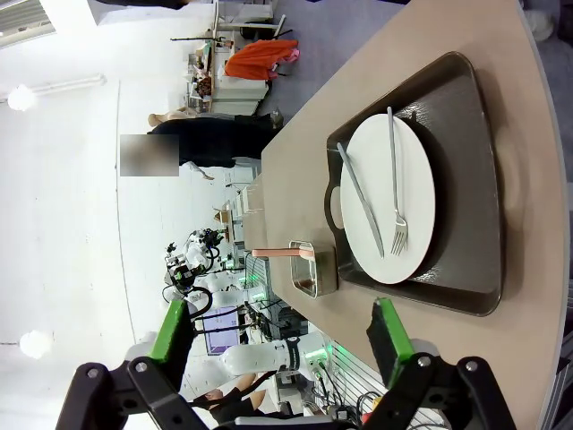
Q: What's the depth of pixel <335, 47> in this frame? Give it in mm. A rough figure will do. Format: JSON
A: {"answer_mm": 2305}
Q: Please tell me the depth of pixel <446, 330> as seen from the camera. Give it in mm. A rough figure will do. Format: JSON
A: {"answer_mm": 385}
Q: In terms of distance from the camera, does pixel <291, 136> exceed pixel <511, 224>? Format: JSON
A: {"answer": true}
